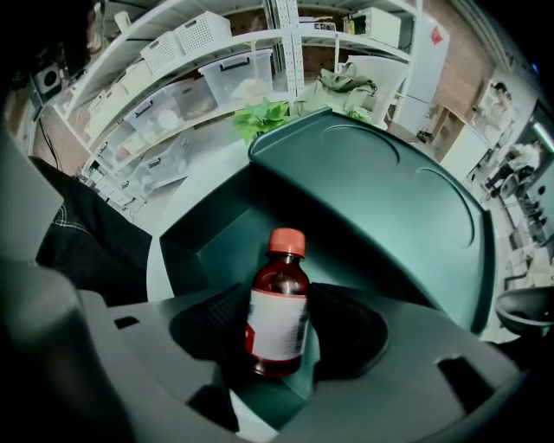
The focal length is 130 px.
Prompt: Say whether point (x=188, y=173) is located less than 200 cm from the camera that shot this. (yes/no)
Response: Yes

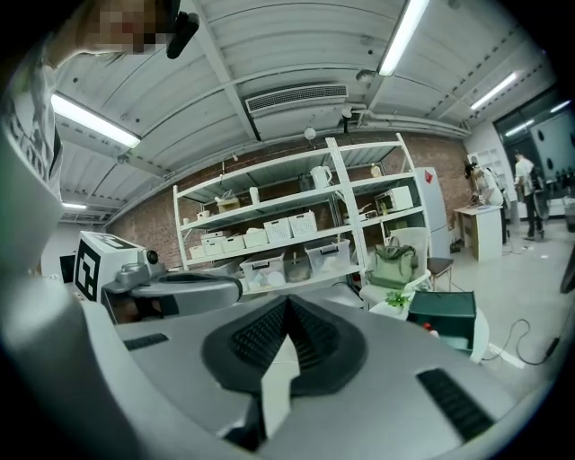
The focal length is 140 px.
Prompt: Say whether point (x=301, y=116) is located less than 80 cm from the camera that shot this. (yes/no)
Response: No

